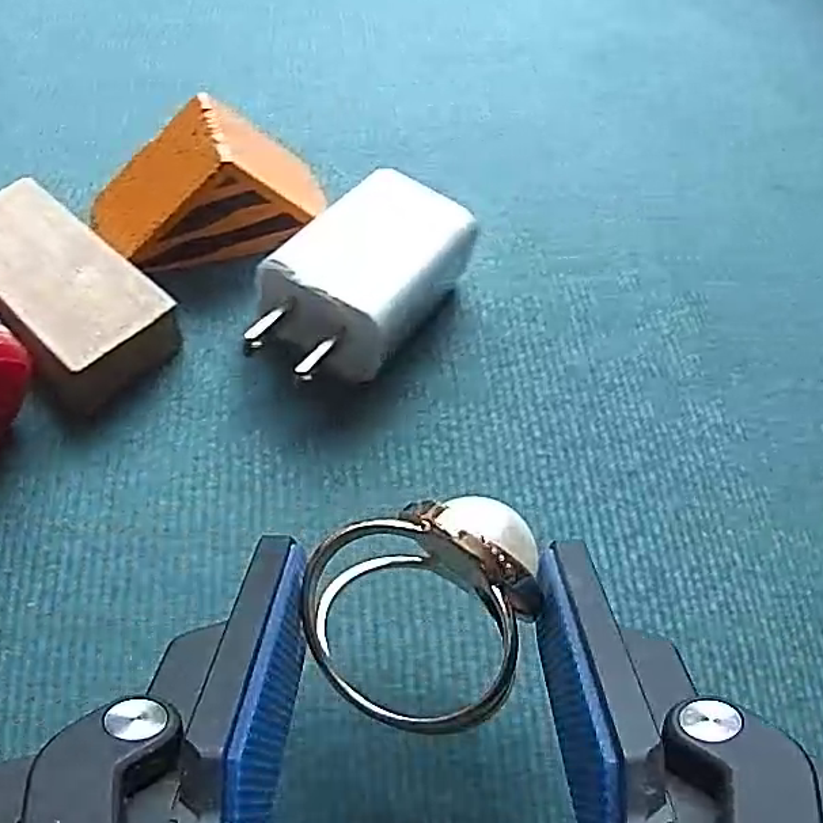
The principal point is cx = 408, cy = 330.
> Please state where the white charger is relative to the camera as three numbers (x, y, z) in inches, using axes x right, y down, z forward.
(-0.3, -0.7, 6.7)
